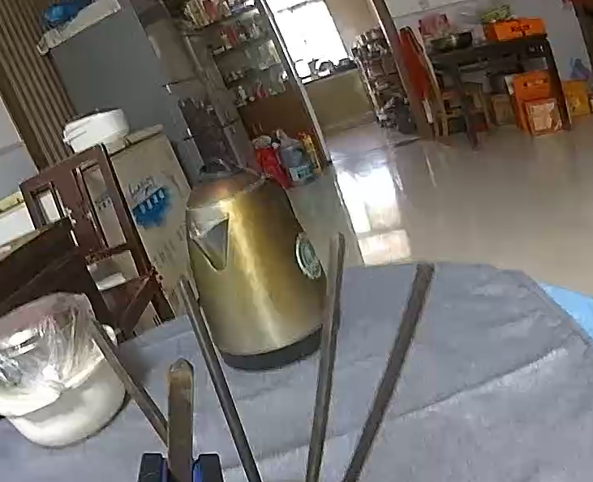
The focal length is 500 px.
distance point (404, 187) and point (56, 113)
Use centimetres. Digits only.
217.6
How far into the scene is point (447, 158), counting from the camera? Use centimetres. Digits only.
352.8
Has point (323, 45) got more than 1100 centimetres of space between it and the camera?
nope
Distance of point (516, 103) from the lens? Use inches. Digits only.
143.0
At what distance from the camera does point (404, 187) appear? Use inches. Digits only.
124.5
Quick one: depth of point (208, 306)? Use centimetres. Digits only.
55.4
